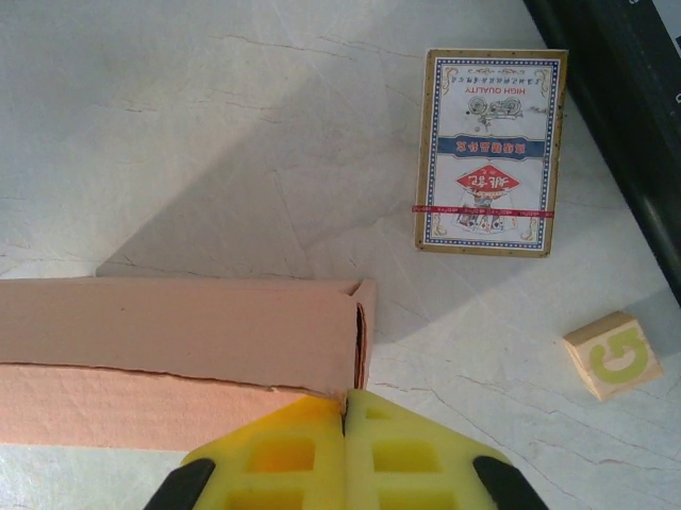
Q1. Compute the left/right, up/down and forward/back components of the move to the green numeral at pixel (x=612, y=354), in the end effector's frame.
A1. 4.9 inches to the right, 2.0 inches down, 3.2 inches forward.

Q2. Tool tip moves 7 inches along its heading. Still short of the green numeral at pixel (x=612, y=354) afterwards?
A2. Nope.

